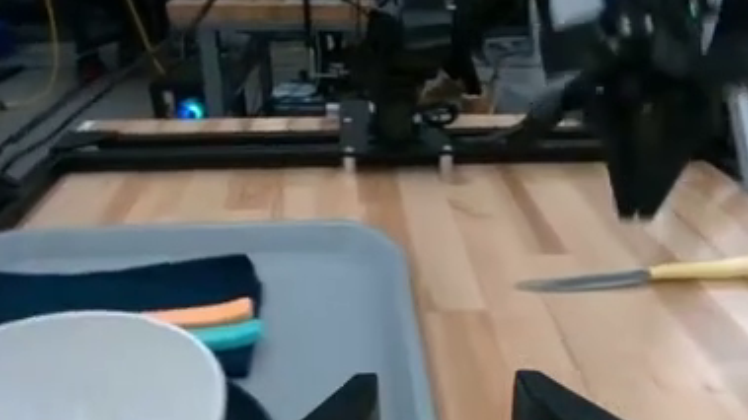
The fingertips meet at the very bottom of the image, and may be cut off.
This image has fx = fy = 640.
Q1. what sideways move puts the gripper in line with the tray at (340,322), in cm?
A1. 5.0 cm left

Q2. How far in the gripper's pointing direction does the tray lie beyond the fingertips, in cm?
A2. approx. 32.0 cm

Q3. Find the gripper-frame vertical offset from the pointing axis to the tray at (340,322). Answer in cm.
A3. 12.0 cm down

